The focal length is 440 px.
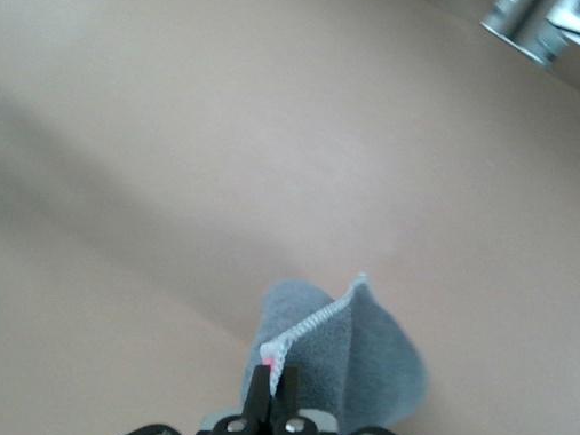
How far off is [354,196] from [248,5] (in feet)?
0.842

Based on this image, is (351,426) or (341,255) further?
(341,255)

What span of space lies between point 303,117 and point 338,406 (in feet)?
1.189

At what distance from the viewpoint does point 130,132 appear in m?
0.522

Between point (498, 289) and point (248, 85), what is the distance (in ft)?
1.148

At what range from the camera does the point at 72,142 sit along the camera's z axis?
530 millimetres

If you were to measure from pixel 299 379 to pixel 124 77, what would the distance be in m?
0.484

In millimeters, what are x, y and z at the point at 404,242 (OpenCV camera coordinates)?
(121, 26, 464)

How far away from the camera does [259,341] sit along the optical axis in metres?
0.227

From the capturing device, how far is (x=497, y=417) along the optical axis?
42.8 centimetres

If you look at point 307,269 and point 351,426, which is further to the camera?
point 307,269

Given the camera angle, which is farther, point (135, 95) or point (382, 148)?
point (135, 95)

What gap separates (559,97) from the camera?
18.16 inches

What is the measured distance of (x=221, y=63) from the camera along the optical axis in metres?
0.518

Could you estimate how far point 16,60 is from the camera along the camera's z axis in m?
0.554

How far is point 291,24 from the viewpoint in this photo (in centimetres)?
51.3

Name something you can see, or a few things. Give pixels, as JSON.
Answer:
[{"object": "towel", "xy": [339, 350]}]

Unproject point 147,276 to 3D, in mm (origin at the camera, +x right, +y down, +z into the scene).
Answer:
(-159, 66, 497)
